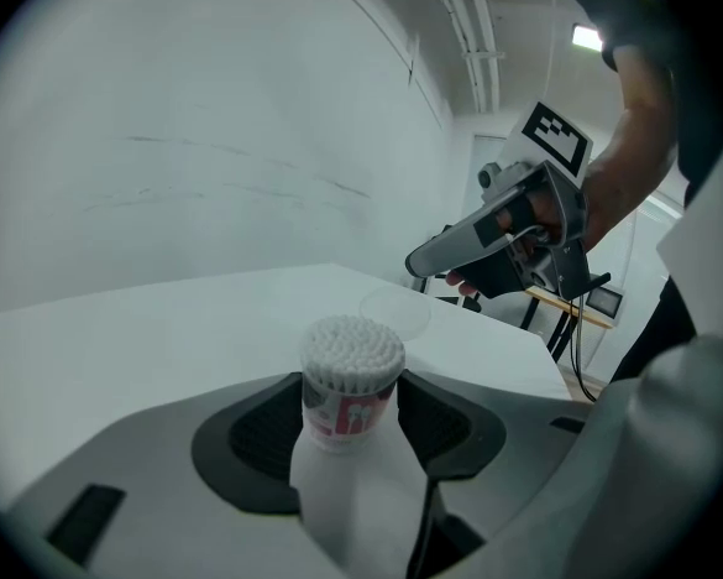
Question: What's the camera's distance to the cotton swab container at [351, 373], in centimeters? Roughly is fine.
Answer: 7 centimeters

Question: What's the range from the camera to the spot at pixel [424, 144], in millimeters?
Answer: 1311 millimeters

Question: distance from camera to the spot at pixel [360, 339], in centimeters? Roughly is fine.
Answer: 9 centimeters

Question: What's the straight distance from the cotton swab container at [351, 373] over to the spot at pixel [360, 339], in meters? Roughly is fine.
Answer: 0.02 meters

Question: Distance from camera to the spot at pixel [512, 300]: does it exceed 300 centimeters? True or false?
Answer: false

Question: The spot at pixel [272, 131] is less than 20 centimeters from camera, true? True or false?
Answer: false

